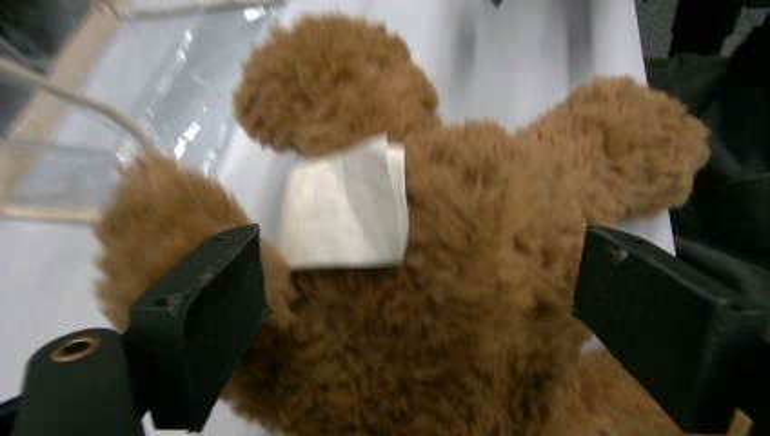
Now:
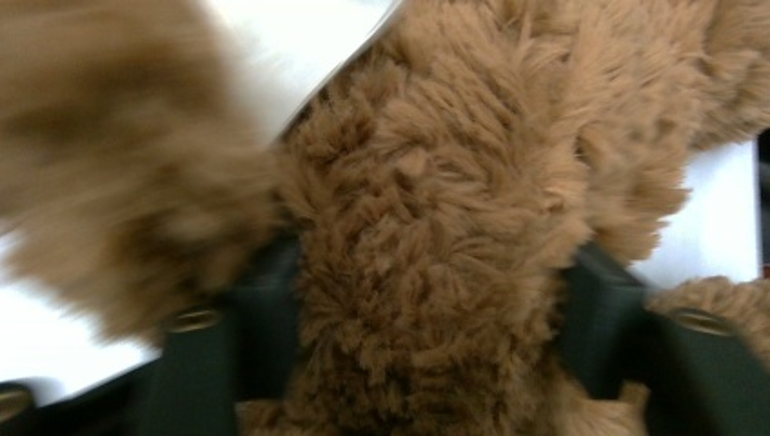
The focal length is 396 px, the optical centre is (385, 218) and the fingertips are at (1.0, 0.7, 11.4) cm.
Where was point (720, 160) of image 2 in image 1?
[656, 223]
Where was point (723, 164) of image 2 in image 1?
[658, 225]
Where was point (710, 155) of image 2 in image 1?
[648, 219]
